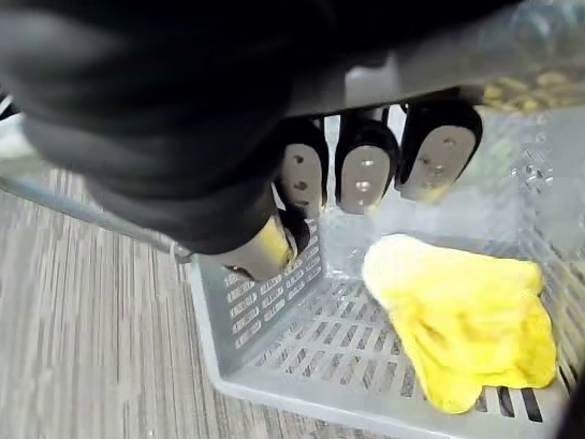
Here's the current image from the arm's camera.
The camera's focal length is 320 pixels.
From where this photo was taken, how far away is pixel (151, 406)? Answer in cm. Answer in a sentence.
From the lens, pixel (151, 406) is about 74 cm away.
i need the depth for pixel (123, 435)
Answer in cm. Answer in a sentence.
Pixel (123, 435) appears at a camera distance of 73 cm.
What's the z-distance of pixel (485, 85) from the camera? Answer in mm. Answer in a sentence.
The range from the camera to pixel (485, 85) is 64 mm.
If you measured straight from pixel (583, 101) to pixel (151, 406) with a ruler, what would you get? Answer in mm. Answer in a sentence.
Measured in 3D, the distance from pixel (583, 101) to pixel (151, 406) is 891 mm.
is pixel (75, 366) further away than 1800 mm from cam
No.
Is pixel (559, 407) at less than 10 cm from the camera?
No.
